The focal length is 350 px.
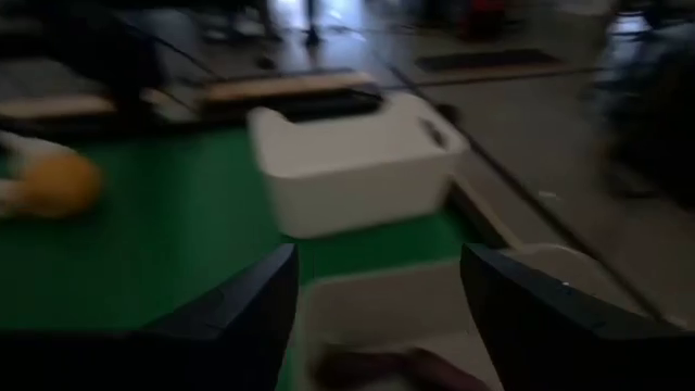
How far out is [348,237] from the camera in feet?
1.156

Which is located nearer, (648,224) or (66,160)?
(66,160)

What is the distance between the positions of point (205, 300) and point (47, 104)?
70.0cm

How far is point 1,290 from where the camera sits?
298mm

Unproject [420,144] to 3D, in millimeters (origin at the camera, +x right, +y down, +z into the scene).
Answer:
(82, -61, 412)

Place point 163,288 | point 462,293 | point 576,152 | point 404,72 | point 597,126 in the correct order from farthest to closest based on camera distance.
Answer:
1. point 404,72
2. point 597,126
3. point 576,152
4. point 163,288
5. point 462,293

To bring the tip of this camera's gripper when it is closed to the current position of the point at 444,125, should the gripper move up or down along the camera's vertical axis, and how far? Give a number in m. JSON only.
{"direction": "up", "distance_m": 0.094}

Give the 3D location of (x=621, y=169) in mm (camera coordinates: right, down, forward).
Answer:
(1491, -153, 1920)

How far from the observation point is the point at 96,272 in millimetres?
315

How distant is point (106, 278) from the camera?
1.015 ft

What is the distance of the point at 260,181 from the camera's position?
0.423 m

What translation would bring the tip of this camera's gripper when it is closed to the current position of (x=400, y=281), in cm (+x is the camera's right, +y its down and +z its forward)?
(2.1, 3.5, 11.6)

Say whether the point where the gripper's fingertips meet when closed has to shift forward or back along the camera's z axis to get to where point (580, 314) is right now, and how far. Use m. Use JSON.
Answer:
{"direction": "back", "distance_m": 0.046}

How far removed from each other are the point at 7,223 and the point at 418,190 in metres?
0.424

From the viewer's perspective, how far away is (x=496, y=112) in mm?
2473

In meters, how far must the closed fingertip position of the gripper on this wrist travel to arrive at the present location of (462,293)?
0.160

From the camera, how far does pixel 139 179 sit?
1.392 feet

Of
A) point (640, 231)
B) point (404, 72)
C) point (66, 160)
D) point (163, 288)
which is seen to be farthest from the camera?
point (404, 72)

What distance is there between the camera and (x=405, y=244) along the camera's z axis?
345mm

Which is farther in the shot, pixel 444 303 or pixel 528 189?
pixel 528 189

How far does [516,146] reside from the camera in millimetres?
2121

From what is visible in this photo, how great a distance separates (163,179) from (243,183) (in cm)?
9.9

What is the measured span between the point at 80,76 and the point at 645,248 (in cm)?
192.8

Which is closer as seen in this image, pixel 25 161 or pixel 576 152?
pixel 25 161

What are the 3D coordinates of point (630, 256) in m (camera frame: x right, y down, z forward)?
(1.152, 0.243, 1.437)

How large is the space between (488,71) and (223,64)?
2298 millimetres

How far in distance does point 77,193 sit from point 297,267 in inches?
14.35
